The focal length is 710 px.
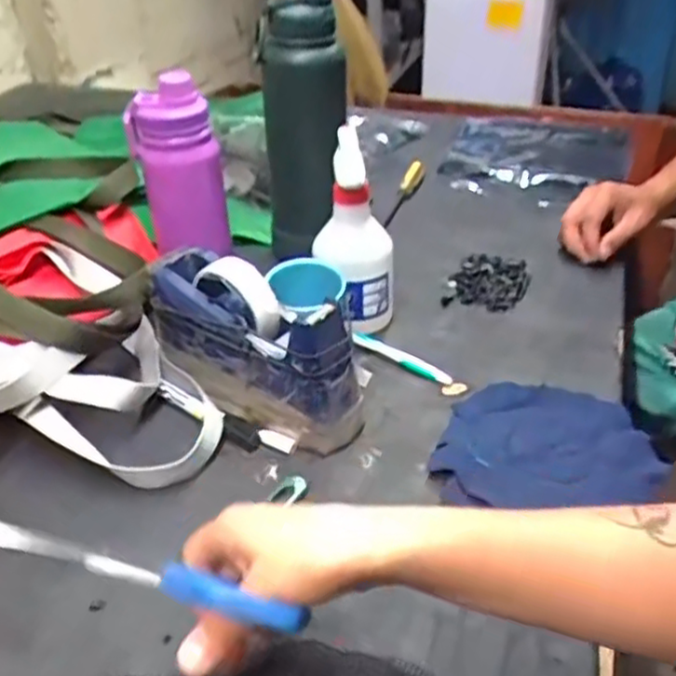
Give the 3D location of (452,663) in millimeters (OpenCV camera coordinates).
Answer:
(68, 195, 425)

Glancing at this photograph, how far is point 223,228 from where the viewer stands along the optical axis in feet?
2.451

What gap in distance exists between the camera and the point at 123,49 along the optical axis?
1.627 metres

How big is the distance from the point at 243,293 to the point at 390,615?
27.3 centimetres

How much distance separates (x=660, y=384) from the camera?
944mm

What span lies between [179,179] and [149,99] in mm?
78

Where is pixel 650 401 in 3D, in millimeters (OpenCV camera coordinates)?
(416, 85, 944)

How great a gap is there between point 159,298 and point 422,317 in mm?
271

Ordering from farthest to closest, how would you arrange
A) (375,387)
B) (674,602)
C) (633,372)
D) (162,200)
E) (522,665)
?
1. (633,372)
2. (162,200)
3. (375,387)
4. (522,665)
5. (674,602)

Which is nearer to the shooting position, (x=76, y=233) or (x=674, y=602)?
(x=674, y=602)

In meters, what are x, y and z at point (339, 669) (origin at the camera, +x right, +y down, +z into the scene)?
(0.001, 0.195, 0.419)

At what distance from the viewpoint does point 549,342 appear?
72.3cm

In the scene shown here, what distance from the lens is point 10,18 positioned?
1462mm

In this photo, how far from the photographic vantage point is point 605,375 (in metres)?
0.688

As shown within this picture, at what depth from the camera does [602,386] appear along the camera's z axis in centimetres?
69.3

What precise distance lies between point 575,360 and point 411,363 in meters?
0.174

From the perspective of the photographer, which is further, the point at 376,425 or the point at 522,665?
the point at 376,425

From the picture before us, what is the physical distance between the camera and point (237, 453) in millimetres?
585

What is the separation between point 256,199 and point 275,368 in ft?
1.416

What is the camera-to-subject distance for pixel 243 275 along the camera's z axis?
0.581 meters

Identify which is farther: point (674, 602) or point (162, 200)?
point (162, 200)

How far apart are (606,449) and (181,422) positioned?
354 millimetres

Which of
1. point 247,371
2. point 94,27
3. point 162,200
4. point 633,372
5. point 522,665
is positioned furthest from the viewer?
point 94,27
